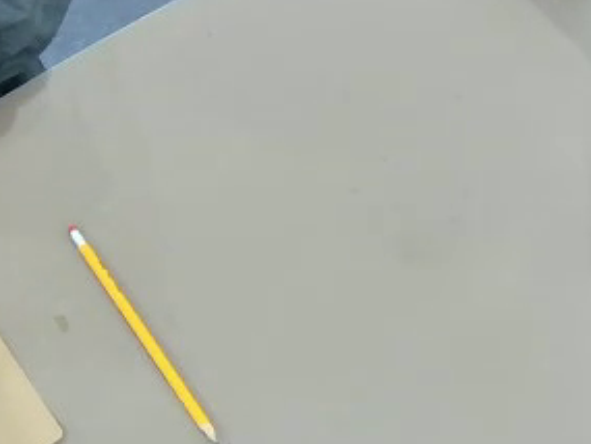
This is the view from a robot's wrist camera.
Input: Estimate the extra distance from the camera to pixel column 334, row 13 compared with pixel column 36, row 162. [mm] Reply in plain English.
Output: Just about 89 millimeters.
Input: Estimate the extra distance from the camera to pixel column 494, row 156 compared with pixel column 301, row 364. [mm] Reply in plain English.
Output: Just about 87 millimeters.
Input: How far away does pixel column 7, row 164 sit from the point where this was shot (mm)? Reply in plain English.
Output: Estimated at 531 millimeters.
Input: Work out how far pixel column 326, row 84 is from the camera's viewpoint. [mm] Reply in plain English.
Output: Around 591 millimeters.
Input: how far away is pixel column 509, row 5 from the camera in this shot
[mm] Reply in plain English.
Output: It's 654 millimeters away.
